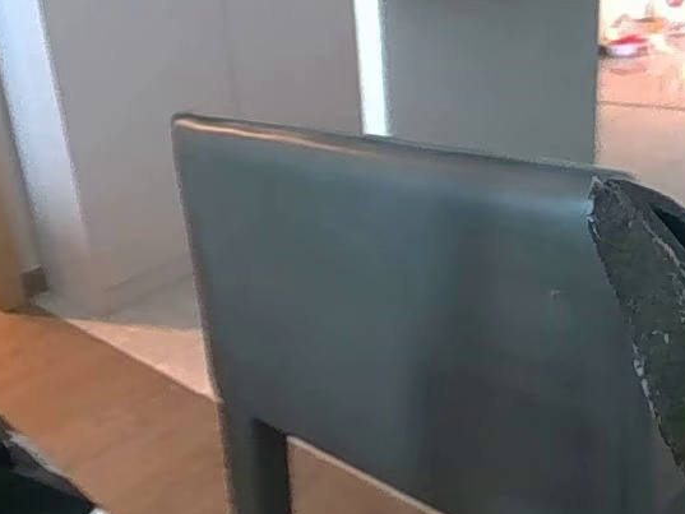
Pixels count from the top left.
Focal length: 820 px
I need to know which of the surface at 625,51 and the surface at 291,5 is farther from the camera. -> surface at 625,51
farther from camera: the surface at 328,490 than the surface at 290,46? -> Nope.
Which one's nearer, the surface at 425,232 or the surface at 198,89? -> surface at 425,232
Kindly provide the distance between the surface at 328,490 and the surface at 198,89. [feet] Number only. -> 3.8
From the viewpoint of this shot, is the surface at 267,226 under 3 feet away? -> Yep.
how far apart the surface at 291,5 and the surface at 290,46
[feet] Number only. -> 0.4
